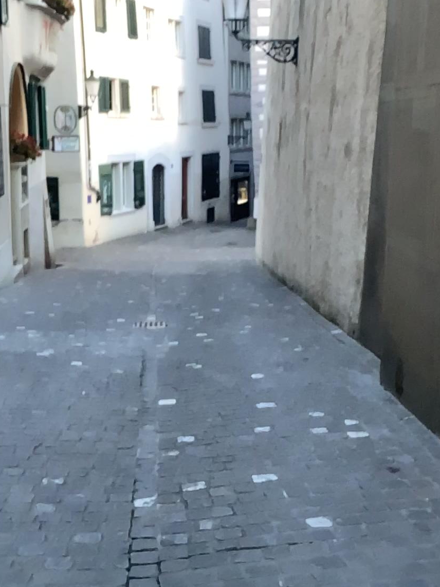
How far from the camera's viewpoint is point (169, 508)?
3.41 m

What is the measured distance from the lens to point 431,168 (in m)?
4.25

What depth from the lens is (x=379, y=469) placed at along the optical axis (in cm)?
375

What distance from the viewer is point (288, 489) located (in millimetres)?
3559

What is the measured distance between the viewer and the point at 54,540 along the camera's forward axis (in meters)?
3.12

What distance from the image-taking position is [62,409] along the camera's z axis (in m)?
4.79

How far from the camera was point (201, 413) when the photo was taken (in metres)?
4.74
